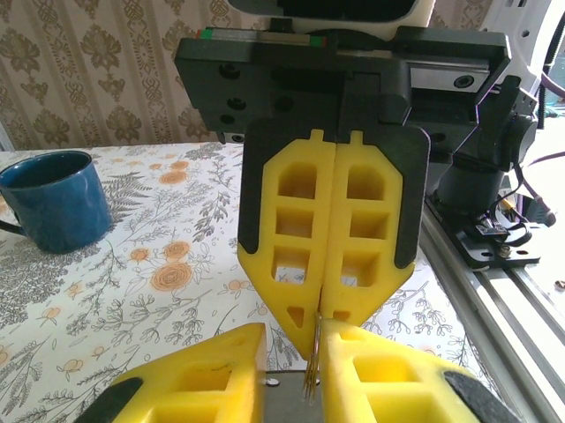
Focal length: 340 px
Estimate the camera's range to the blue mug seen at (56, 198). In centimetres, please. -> Around 33.3 cm.
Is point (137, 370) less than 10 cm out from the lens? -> Yes.
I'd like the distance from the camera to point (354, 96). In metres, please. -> Around 0.098 m.
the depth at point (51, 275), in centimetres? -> Around 34.4 cm.
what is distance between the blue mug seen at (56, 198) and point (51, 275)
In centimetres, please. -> Around 7.9 cm.
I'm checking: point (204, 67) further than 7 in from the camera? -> No.
